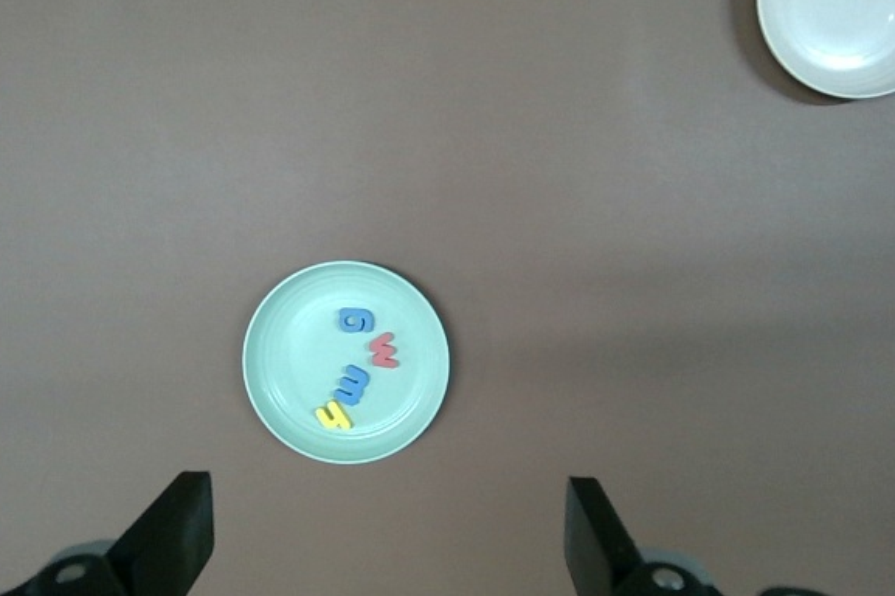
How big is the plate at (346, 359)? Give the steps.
Real span ≈ 19.9 cm
Opposite edges: (242, 362), (449, 362)
Span in pixels = 449 − 242 = 207 px
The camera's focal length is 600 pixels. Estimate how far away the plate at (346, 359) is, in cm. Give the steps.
Depth = focal length × real span / span in pixels = 600 × 19.9 / 207 = 57.7 cm
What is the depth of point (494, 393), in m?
0.61
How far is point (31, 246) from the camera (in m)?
0.59
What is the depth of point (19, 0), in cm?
56.9
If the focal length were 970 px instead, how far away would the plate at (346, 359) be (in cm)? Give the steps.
Depth = focal length × real span / span in pixels = 970 × 19.9 / 207 = 93.3 cm
